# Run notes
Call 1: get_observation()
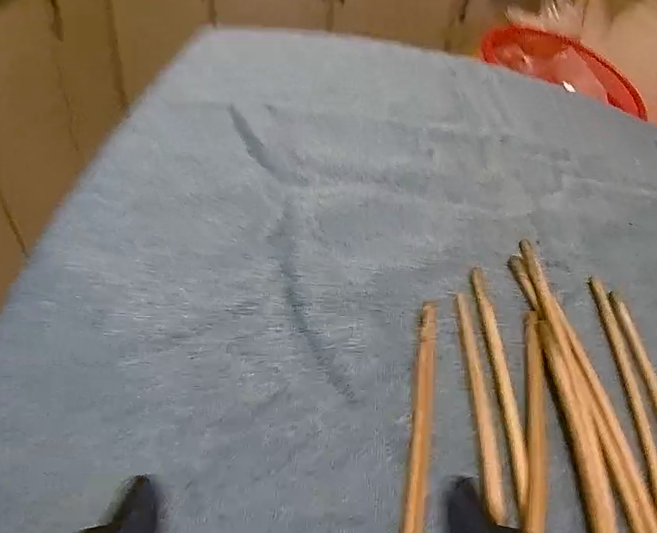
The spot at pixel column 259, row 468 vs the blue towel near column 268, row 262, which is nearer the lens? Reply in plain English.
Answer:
I'd say the spot at pixel column 259, row 468.
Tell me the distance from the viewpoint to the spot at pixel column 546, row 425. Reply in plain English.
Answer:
Looks like 19.6 centimetres.
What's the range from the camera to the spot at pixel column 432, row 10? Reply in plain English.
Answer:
129.4 centimetres or so.
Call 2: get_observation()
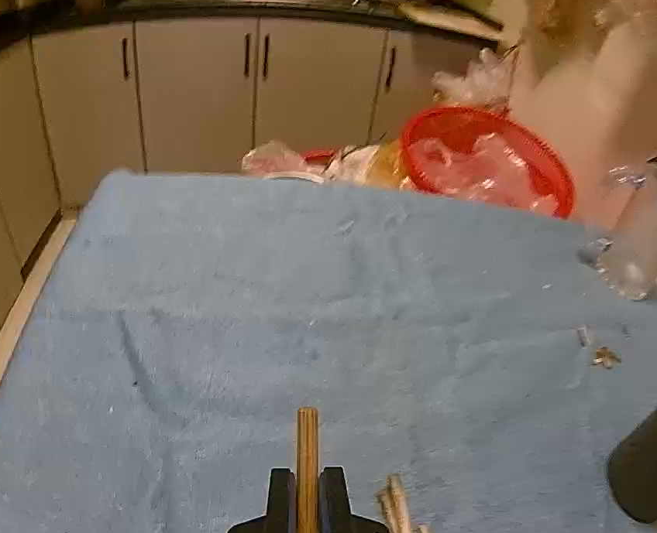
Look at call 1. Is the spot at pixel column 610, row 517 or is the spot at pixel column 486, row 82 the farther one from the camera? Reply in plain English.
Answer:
The spot at pixel column 486, row 82 is the farther one.
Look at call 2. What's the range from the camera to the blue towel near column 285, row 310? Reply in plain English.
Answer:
38.4 centimetres from the camera.
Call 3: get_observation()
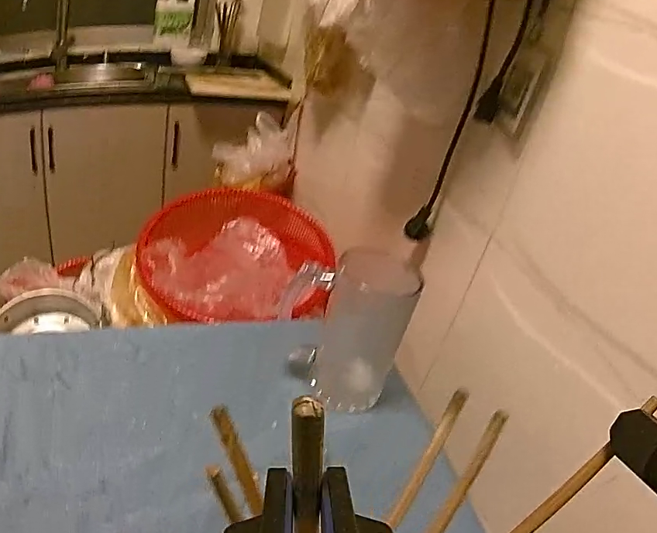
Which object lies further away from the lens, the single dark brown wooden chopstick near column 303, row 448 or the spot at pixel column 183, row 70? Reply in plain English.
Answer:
Looks like the spot at pixel column 183, row 70.
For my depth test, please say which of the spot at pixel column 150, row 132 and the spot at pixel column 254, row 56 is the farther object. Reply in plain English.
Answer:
The spot at pixel column 254, row 56 is the more distant one.
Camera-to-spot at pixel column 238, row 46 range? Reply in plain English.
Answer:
The spot at pixel column 238, row 46 sits about 165.3 centimetres away.
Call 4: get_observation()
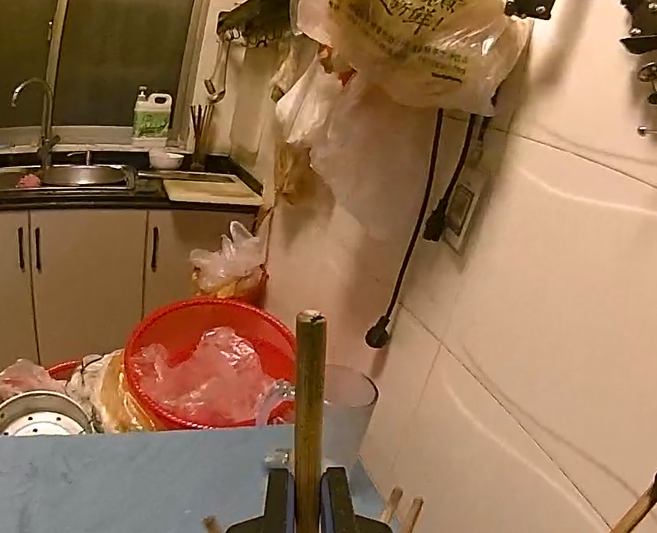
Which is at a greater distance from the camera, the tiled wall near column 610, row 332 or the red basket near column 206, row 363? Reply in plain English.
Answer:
It's the red basket.
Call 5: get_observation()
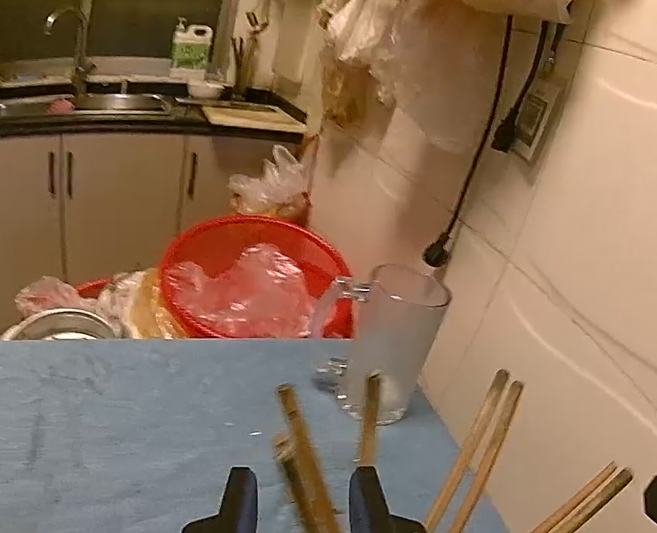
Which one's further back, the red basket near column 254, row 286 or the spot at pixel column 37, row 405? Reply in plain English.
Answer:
I think the red basket near column 254, row 286.
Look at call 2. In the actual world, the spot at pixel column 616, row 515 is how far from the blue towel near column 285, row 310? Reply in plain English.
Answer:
31.4 centimetres or so.
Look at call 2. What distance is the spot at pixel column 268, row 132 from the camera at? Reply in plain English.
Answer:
I'd say 148.1 centimetres.
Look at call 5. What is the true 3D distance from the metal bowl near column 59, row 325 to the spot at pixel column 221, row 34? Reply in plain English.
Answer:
It comes to 139.0 centimetres.
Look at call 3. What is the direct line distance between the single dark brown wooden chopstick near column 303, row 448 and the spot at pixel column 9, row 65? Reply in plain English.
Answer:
My estimate is 191.0 centimetres.
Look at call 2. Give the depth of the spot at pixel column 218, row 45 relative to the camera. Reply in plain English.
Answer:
Roughly 127.9 centimetres.
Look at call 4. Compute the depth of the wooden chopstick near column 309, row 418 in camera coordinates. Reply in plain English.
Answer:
10.5 centimetres.
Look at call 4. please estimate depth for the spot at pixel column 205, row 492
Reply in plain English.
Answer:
It's roughly 47.8 centimetres from the lens.
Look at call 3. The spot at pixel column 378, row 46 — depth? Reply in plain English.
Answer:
The depth is 55.3 centimetres.
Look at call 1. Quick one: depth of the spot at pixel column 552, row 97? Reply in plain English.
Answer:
49.4 centimetres, roughly.
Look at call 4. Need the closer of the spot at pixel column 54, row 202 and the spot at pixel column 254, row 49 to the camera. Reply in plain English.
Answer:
I'd say the spot at pixel column 54, row 202.
